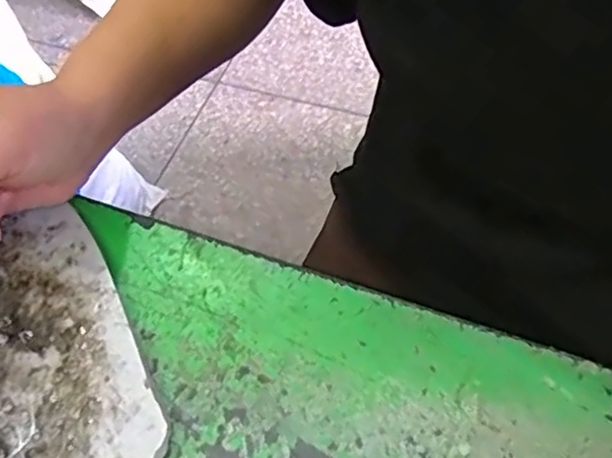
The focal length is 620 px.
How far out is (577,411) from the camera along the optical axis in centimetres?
25.1

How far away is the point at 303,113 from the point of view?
1.259 meters

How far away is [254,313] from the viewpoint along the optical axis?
0.902ft

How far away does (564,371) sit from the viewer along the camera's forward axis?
259 mm

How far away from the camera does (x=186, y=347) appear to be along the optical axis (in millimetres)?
268

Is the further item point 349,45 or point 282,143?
point 349,45

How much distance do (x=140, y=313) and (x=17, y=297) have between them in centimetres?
5.5

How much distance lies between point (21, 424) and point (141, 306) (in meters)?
0.065

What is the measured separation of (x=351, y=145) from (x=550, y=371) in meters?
0.977

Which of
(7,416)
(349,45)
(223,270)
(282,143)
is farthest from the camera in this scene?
(349,45)

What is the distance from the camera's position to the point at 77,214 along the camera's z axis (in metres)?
0.292

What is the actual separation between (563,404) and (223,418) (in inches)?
5.11

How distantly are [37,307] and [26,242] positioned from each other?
0.035 m

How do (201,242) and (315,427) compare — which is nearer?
(315,427)

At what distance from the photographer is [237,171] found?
1.171m

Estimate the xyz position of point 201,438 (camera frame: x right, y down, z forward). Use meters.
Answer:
(-0.041, 0.080, 0.249)

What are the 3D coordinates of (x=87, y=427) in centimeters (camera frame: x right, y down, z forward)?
(-8.4, 7.5, 24.0)

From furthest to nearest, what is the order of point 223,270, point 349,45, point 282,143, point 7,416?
point 349,45 → point 282,143 → point 223,270 → point 7,416

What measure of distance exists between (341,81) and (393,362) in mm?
1102

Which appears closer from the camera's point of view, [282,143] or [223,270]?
[223,270]

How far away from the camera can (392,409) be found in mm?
252

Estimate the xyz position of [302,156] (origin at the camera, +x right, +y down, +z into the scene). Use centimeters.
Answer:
(-0.9, -14.4, 119.8)

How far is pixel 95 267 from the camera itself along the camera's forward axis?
10.89 inches
